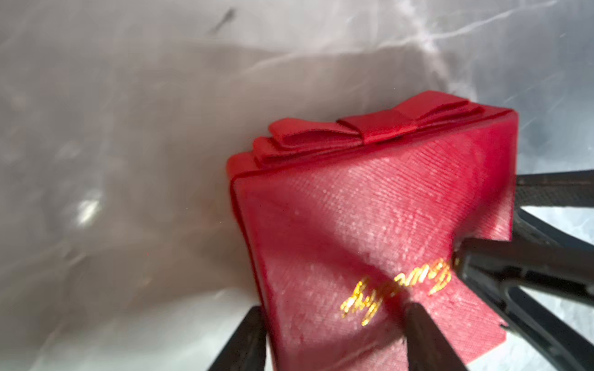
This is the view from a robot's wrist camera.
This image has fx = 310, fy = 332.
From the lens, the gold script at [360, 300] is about 8.9 centimeters away.
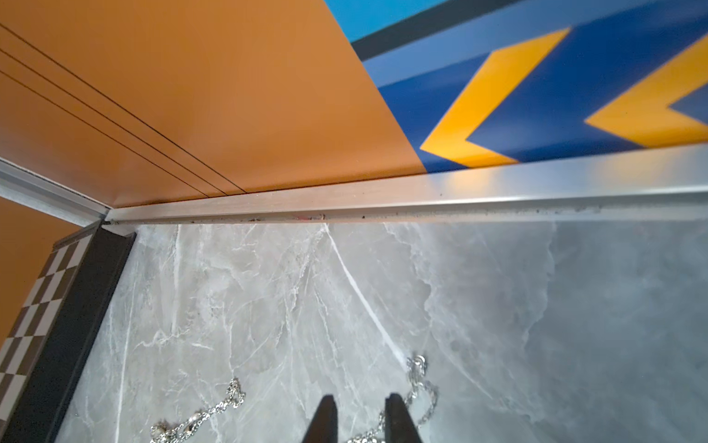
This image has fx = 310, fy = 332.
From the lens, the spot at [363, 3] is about 12.7 centimeters away.
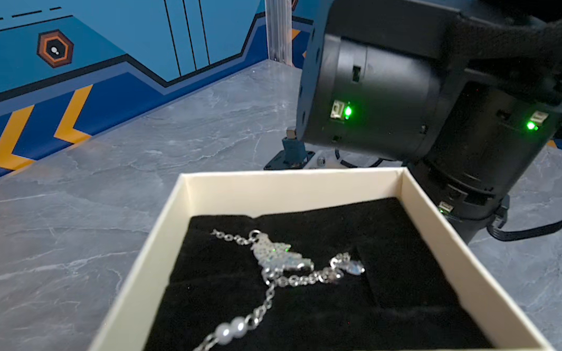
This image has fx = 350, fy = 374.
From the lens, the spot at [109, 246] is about 39.6 centimeters away.
